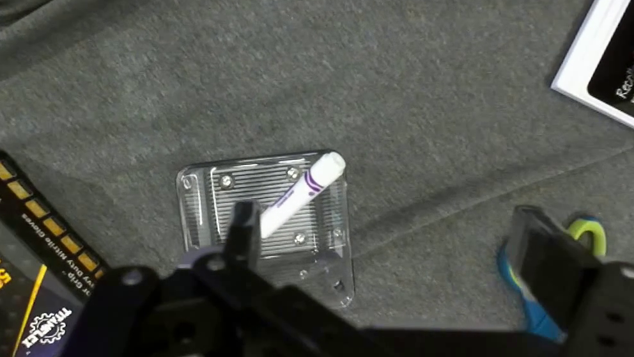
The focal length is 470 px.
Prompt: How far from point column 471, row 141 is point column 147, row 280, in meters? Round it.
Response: 0.32

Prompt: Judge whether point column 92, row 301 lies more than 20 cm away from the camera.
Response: No

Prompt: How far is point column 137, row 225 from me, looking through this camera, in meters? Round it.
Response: 0.35

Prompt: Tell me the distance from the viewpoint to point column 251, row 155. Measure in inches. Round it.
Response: 14

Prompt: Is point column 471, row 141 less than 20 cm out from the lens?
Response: No

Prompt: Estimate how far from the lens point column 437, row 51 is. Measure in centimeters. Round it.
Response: 36

